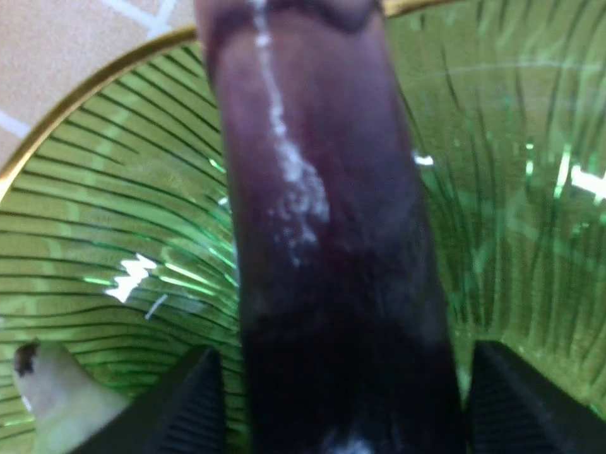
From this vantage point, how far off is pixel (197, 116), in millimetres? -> 136 mm
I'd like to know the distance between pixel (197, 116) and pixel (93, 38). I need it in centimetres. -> 3.1 cm
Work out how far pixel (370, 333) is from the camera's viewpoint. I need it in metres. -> 0.095 m
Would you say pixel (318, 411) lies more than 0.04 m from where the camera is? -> yes
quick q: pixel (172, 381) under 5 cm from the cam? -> no
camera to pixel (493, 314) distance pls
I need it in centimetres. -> 13.3 cm
